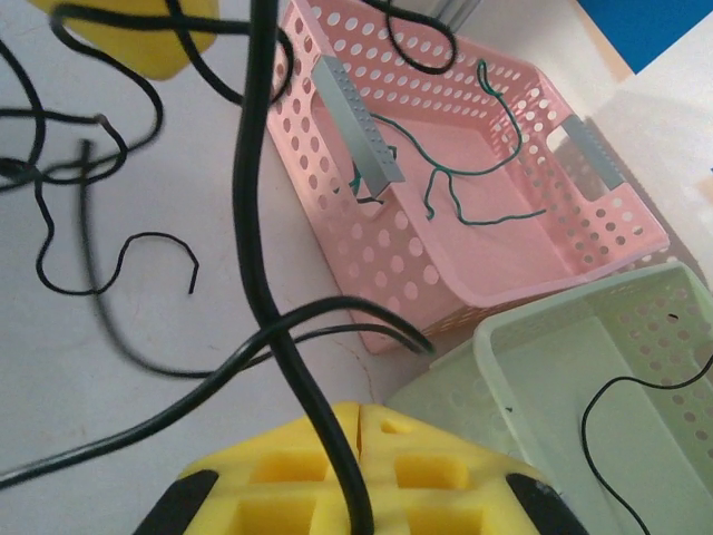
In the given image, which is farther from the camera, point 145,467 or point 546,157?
point 546,157

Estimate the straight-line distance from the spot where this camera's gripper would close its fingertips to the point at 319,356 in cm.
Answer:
13.3

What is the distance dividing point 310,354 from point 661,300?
0.30 m

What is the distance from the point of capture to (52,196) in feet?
0.64

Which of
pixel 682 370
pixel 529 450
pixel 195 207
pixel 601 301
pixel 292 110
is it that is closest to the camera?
pixel 529 450

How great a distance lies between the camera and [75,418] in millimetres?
157

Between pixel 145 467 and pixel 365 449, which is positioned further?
pixel 145 467

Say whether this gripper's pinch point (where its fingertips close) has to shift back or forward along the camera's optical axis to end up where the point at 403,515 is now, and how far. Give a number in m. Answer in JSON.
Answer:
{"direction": "back", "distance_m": 0.039}

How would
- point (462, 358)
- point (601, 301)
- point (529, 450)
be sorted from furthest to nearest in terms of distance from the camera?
point (601, 301), point (462, 358), point (529, 450)

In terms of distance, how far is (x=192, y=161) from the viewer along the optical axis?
9.73 inches

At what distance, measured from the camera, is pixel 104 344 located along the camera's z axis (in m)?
0.17

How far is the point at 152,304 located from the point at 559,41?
1.740 feet

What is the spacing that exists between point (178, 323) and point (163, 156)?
0.326ft

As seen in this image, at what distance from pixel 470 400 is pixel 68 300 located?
0.546 ft

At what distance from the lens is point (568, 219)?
408 mm

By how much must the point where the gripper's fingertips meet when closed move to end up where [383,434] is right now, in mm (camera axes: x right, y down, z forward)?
(4, -5, -18)

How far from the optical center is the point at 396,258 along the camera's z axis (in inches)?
8.01

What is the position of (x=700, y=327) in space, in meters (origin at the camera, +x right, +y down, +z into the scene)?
(0.268, 0.046, 0.335)

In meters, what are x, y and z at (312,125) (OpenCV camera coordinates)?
(-0.023, -0.080, 0.246)

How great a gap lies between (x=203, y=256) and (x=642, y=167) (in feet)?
1.39

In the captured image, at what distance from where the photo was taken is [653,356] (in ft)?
1.18

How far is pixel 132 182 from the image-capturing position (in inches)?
8.65

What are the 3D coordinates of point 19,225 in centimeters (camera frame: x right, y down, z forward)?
(-14.0, -1.7, 18.1)

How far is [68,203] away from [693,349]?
0.43 m

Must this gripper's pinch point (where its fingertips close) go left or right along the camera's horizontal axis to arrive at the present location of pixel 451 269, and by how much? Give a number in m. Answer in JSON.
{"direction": "right", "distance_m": 0.039}

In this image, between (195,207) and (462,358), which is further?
(195,207)

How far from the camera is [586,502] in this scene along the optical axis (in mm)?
266
